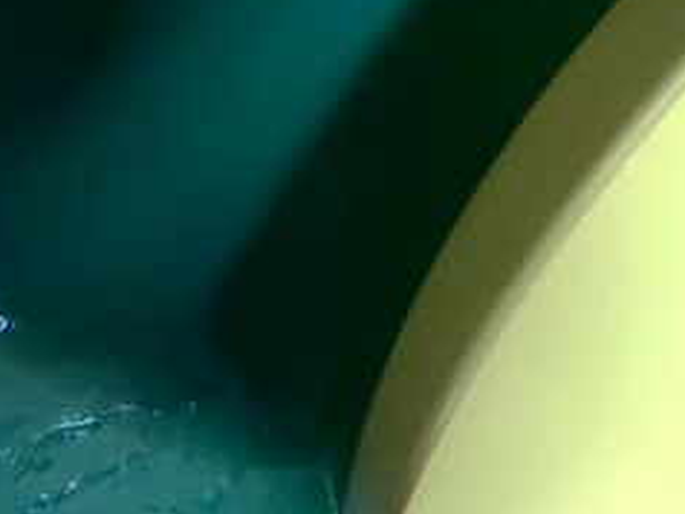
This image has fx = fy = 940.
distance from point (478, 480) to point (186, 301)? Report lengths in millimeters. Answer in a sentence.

Between point (478, 480) and point (186, 301), the distance is 38 millimeters.

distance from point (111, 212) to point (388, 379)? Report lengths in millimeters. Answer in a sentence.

Between point (111, 212) and point (388, 379), the distance is 34 millimeters.

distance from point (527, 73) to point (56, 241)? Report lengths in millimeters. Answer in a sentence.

Between point (527, 73) and point (56, 241), the distance is 45 millimeters.

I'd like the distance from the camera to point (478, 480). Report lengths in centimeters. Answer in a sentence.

The z-distance from the camera to point (478, 480) is 10.2 centimeters.

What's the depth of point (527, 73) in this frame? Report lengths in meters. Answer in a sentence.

The distance from the camera to point (527, 73) is 0.087 meters.

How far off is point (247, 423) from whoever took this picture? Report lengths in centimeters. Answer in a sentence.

Relative to the camera, point (247, 423) sits at a depth of 10.0 centimeters.

